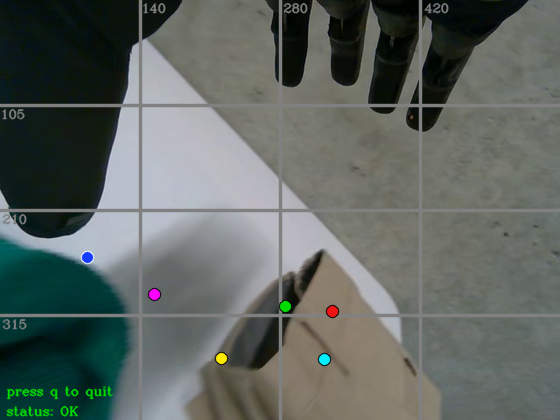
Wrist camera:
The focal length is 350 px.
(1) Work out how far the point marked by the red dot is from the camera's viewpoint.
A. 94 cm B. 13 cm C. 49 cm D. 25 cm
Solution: D.
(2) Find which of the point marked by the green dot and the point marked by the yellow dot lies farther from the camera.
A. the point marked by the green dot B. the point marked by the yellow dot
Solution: A.
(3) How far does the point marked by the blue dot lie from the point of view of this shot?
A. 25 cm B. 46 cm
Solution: A.
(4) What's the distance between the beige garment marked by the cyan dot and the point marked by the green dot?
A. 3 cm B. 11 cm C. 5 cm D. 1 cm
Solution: B.
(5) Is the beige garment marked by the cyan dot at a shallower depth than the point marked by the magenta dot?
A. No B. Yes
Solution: B.
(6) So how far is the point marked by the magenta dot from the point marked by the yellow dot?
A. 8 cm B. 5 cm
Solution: A.
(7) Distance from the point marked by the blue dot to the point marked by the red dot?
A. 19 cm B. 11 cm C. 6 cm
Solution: A.
